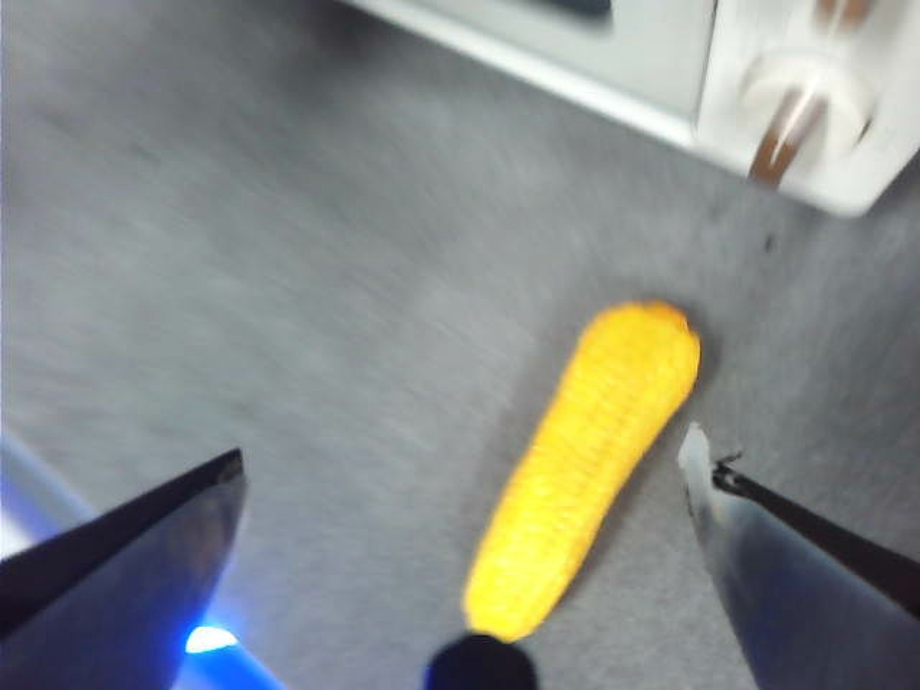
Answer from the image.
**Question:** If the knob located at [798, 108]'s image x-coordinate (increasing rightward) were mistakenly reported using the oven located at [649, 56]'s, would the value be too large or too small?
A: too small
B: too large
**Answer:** A

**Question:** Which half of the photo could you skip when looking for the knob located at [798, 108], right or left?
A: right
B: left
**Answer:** B

